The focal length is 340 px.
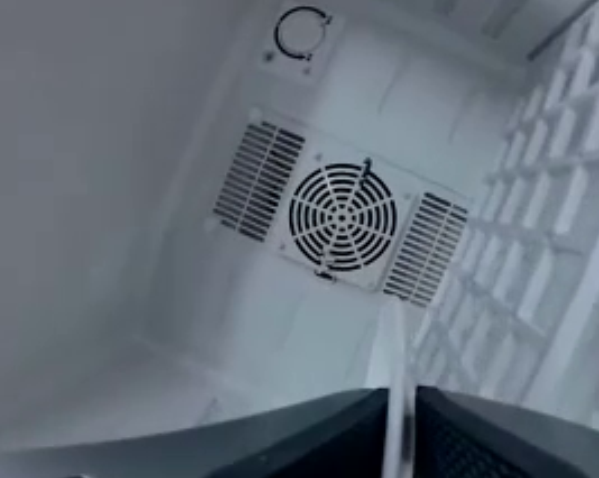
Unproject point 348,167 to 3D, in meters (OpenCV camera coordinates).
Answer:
(0.035, -0.053, 0.247)

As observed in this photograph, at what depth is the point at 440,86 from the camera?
0.23m

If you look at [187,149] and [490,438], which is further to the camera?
[187,149]

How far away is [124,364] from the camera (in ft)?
0.89

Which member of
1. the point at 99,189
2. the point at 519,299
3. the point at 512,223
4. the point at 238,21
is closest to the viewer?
the point at 519,299

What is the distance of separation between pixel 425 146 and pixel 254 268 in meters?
0.16

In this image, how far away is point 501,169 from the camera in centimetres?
19.8

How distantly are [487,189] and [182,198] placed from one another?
23.4 cm

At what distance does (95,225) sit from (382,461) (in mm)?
210

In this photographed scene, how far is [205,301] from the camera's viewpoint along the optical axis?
0.942ft

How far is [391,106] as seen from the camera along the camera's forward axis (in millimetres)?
240

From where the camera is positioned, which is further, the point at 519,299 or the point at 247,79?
the point at 247,79

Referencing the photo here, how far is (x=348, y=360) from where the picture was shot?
27.0cm

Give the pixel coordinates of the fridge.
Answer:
[124, 84]

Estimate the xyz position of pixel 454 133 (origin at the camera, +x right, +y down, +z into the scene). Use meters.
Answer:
(0.114, -0.082, 0.233)

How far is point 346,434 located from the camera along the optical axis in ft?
0.26

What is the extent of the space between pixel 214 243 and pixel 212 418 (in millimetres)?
135

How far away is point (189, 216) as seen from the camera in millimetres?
281
